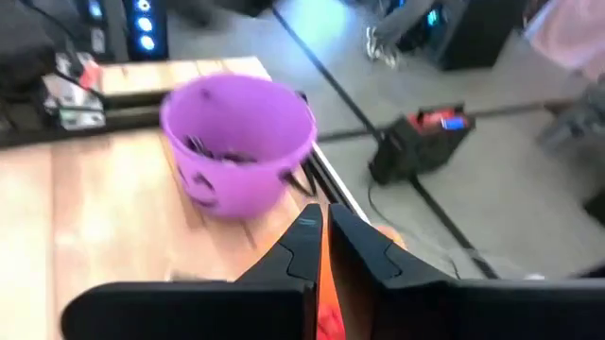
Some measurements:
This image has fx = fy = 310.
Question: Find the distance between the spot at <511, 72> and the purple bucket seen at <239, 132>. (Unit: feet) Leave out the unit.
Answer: 12.7

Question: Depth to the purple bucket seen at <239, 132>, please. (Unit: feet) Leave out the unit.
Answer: 1.6

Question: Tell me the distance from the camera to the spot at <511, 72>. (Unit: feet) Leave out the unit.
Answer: 11.0

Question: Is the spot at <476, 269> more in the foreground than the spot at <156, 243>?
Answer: No.

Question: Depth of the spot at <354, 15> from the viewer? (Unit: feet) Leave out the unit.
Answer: 11.3

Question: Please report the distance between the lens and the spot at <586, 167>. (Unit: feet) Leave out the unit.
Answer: 7.7

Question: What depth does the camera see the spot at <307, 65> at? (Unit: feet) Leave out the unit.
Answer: 8.1

